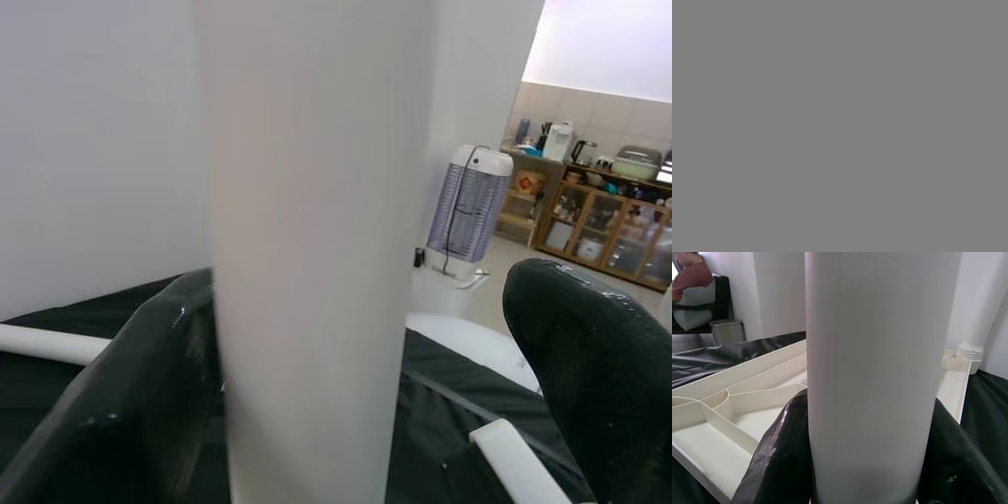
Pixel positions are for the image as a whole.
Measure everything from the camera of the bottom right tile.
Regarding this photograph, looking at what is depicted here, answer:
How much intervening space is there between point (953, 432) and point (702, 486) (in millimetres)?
237

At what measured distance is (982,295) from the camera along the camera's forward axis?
1.368 ft

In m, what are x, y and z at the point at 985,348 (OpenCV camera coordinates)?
(0.307, -0.056, 0.439)

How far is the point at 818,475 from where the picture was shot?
0.060 metres

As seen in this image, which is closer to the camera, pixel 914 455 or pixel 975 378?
pixel 914 455

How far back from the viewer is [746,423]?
289 millimetres

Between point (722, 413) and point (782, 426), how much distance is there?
263 millimetres

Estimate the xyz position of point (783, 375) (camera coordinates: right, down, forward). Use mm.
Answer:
(-100, 1, 389)

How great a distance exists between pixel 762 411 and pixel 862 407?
29.2cm

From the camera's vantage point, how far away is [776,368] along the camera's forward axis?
15.53 inches

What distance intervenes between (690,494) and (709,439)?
55 millimetres

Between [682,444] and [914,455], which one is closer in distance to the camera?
[914,455]

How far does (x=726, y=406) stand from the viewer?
290 mm

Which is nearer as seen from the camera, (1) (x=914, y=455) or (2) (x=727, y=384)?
(1) (x=914, y=455)

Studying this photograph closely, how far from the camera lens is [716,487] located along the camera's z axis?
0.189m

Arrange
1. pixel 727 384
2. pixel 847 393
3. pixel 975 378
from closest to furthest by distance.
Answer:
pixel 847 393 < pixel 727 384 < pixel 975 378

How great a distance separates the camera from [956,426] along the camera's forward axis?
0.061 meters

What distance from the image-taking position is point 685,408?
0.882 ft

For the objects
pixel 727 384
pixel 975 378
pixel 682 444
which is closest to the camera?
pixel 682 444

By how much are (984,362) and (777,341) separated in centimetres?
50.3

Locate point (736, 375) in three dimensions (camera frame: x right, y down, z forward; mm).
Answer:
(-177, 1, 367)

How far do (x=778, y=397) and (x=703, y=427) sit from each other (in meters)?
0.103

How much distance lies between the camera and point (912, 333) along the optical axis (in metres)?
0.054
